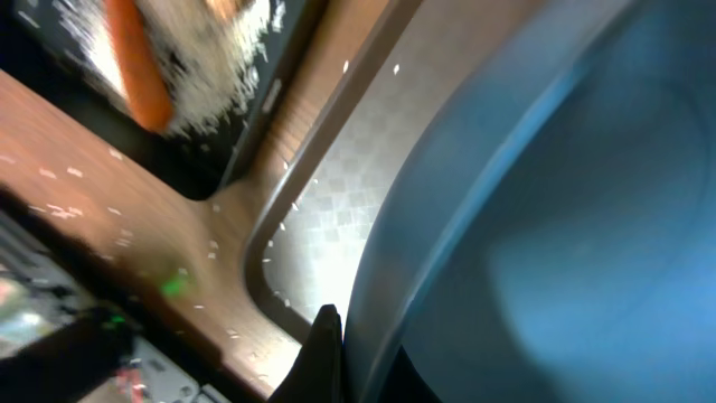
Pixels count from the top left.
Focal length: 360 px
How far is the surface at x=550, y=186 from where the picture was taken?
I'd say 11 cm.
For this image, determine the depth of the surface at x=91, y=307.
Close to 33 cm.
Who's farther from the camera here, the surface at x=620, y=206 or the surface at x=144, y=326?
I think the surface at x=144, y=326.
Which is nearer to the camera, would you say: the surface at x=217, y=358 or the surface at x=204, y=43?
The nearer one is the surface at x=204, y=43.
How far away does the surface at x=170, y=136 sit from the point where this was shot?
Its depth is about 29 cm.
how far apart the surface at x=550, y=186 and the surface at x=620, y=206
Straight line: 3 cm.
The surface at x=144, y=326 from the surface at x=91, y=307, distance?
Somewhere around 5 cm.
